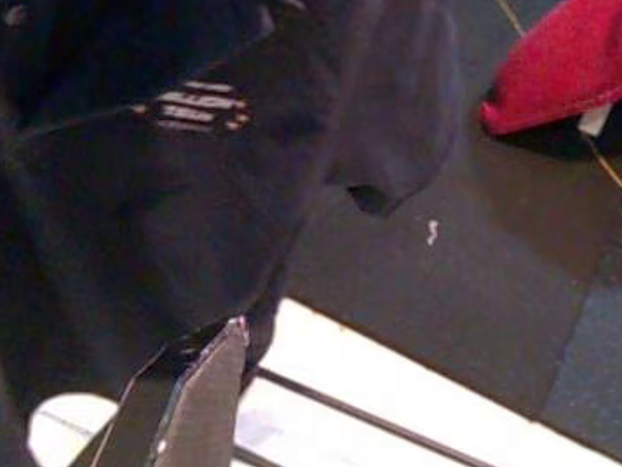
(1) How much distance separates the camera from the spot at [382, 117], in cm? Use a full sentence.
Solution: The range from the camera to the spot at [382, 117] is 42.1 cm.
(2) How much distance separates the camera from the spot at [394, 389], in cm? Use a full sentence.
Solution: The range from the camera to the spot at [394, 389] is 97.6 cm.
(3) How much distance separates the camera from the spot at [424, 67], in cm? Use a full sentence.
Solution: The range from the camera to the spot at [424, 67] is 40.8 cm.
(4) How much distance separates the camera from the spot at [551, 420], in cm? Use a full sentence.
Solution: The range from the camera to the spot at [551, 420] is 95.1 cm.
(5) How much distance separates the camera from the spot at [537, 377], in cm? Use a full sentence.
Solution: The range from the camera to the spot at [537, 377] is 100.1 cm.
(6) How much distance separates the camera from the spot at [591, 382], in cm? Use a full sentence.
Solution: The range from the camera to the spot at [591, 382] is 100.2 cm.
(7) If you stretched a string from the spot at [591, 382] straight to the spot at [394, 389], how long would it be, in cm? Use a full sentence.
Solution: The spot at [591, 382] and the spot at [394, 389] are 29.6 cm apart.
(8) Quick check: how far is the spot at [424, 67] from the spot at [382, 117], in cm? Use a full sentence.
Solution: The spot at [424, 67] and the spot at [382, 117] are 3.8 cm apart.
